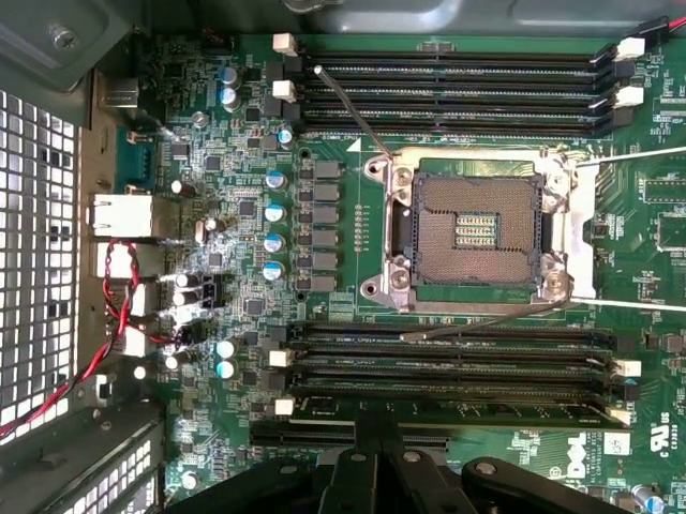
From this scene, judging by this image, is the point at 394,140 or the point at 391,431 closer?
the point at 391,431

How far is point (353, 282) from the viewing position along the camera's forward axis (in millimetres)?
198

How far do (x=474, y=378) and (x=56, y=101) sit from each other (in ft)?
0.671

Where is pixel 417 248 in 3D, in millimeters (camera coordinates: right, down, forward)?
(35, -6, 195)

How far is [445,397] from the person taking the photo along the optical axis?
196 mm

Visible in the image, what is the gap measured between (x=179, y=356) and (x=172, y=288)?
0.032m

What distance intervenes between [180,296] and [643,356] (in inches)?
8.44

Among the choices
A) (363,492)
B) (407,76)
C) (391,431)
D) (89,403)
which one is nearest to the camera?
(363,492)

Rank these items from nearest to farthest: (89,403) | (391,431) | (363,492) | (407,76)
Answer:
(363,492) < (391,431) < (89,403) < (407,76)

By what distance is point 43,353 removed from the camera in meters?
0.149

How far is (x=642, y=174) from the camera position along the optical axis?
0.194 m

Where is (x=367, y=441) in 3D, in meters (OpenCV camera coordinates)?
(0.007, 0.050, 0.117)

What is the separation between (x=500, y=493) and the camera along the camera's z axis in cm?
9.2

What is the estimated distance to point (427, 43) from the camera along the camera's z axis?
0.641 ft

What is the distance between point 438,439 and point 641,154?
5.75 inches

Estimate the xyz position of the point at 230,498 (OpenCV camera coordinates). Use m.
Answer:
(-0.023, 0.049, 0.086)

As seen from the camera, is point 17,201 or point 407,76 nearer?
point 17,201

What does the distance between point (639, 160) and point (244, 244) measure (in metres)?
0.188

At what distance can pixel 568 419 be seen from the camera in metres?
0.170

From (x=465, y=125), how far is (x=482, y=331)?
95 mm

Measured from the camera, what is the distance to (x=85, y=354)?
170 mm

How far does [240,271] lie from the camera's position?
200 mm

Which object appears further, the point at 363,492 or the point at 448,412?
the point at 448,412
